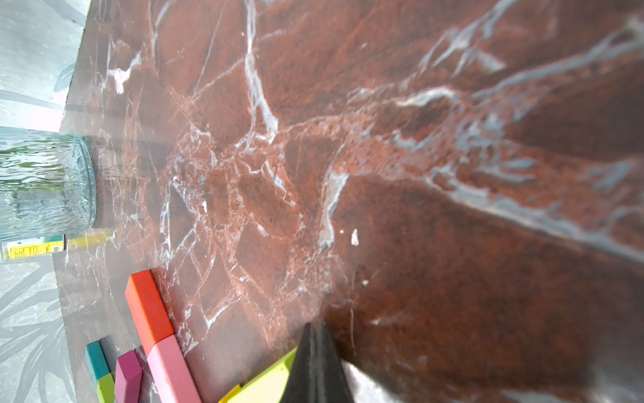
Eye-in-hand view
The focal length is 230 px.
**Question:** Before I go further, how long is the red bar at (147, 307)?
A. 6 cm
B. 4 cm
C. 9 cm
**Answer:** A. 6 cm

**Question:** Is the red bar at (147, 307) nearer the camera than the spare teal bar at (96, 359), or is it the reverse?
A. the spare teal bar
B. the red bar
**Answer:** B. the red bar

